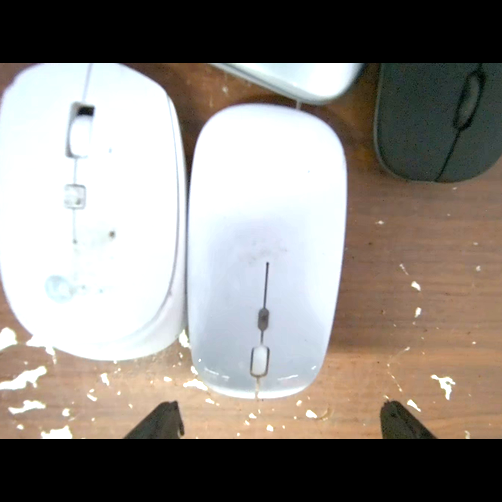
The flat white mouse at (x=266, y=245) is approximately 0.057 m in width.
